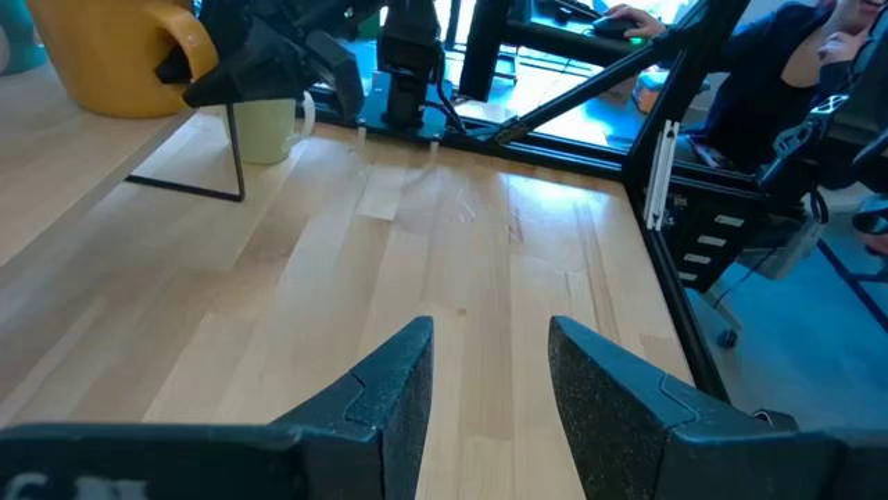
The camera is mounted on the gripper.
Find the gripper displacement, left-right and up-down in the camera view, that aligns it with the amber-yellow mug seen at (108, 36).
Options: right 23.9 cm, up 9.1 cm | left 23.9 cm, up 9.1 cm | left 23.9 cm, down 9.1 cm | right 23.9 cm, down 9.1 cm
left 23.9 cm, up 9.1 cm
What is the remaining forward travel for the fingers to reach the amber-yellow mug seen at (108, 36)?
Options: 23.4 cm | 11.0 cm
23.4 cm
